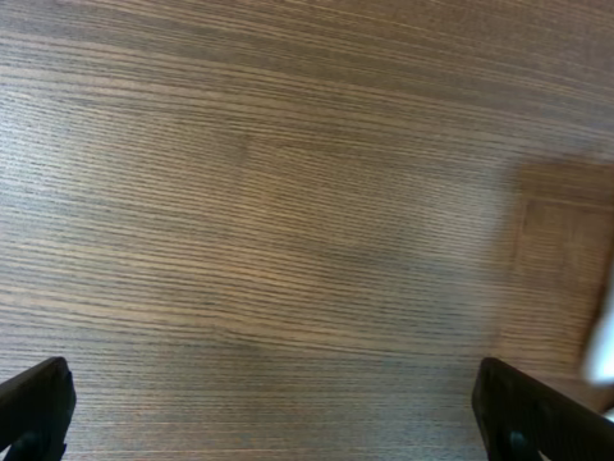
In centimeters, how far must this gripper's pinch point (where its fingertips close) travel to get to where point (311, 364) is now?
12.7

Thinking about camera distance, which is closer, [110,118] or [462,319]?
[110,118]

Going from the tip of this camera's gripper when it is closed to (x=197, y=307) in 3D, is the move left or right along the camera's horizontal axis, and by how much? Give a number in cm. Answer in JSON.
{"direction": "left", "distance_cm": 4.5}

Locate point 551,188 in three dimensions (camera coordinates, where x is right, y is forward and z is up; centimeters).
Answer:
(14.1, 24.8, 2.4)

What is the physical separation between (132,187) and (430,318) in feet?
0.556

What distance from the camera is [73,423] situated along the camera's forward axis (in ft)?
0.610

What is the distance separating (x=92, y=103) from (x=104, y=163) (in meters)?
0.027

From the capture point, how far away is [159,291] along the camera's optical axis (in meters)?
0.192

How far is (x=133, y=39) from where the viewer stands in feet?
0.589

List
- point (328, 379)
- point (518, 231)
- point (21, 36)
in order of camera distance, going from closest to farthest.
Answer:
point (21, 36) < point (328, 379) < point (518, 231)

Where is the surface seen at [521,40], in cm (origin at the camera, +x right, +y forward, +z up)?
(11.7, 23.4, 10.4)

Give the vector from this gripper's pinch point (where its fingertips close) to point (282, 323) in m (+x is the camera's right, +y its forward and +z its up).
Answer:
(-0.005, 0.115, -0.013)

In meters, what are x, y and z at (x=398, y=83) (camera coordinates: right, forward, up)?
(0.046, 0.216, 0.075)

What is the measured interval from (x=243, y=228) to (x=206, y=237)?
1.8cm

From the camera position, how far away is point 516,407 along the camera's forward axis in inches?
3.24

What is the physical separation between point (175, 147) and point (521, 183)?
0.189m

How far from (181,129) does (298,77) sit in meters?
0.062

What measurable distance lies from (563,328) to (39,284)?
28.8 centimetres

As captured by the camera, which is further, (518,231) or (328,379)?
(518,231)

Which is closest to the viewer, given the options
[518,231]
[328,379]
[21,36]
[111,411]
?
[21,36]

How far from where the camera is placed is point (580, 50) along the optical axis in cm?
24.5

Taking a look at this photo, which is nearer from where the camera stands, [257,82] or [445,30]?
[257,82]

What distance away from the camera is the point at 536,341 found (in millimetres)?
255

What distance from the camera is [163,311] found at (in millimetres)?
193

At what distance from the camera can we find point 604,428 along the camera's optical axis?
66 millimetres

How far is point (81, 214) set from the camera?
0.179 meters

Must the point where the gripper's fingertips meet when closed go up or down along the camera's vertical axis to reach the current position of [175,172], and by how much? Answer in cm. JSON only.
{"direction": "up", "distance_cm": 6.1}
